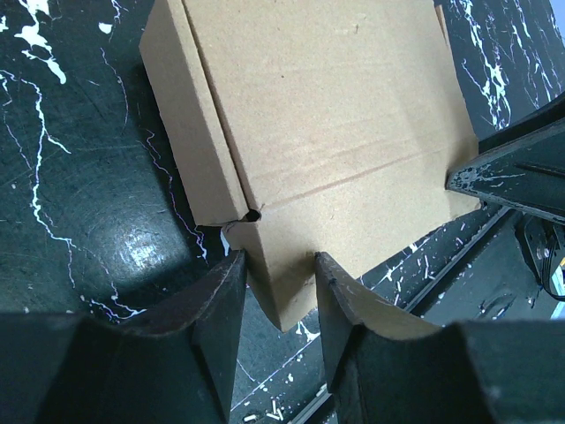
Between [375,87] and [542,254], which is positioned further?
[542,254]

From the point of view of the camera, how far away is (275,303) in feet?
0.456

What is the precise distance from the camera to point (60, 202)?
145mm

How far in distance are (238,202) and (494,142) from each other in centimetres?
18.9

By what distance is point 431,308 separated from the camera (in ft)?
0.870

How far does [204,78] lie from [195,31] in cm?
1.8

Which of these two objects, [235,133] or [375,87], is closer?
[235,133]

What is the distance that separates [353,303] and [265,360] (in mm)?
117

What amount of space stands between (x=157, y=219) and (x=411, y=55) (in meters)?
0.171

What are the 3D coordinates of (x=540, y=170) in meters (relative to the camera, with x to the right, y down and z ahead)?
(0.139, -0.024, 0.184)

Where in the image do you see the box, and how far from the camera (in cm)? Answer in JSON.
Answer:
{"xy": [335, 116], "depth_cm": 16.1}

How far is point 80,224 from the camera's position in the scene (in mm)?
148

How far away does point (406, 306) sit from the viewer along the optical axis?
0.273 m

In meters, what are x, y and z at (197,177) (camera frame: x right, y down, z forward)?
(-0.038, -0.017, 0.151)

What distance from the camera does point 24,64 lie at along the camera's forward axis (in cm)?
14.4

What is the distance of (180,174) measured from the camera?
0.164 m

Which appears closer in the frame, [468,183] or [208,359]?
[208,359]

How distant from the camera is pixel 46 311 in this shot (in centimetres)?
13.7
